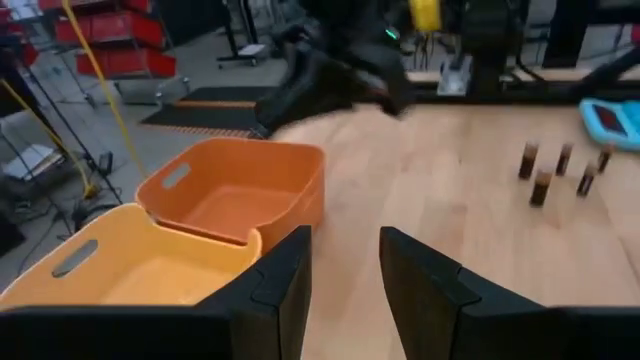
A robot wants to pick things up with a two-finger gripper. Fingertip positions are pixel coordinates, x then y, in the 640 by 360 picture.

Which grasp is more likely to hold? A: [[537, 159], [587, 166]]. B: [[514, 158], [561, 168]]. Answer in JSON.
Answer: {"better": "A", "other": "finger_hits_object"}

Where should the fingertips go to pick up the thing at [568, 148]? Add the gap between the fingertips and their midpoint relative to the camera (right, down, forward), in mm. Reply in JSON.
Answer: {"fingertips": [[547, 161], [576, 168]], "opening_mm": 31, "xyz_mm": [300, -24, 402]}

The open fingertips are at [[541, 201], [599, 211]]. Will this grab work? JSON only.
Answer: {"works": false, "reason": "finger_hits_object"}

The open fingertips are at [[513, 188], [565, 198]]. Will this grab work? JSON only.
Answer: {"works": true}

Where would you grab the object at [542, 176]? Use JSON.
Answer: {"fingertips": [[523, 192], [553, 197]]}

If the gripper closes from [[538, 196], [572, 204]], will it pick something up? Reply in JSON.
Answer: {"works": false, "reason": "misses"}

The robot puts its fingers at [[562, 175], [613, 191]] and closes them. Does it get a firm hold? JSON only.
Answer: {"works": true}

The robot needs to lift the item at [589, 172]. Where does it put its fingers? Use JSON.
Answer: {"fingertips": [[568, 181], [602, 189]]}

